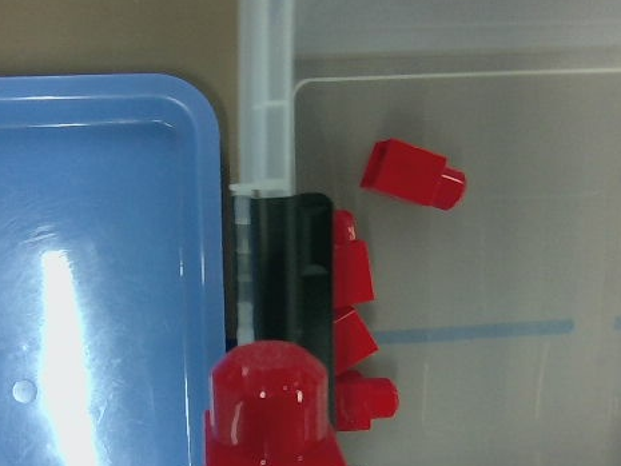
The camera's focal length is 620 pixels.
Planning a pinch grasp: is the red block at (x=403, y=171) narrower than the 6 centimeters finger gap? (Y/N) Y.
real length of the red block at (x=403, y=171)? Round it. Approximately 6 centimeters.
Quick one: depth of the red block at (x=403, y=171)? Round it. The camera is 37 centimeters from the red block at (x=403, y=171).
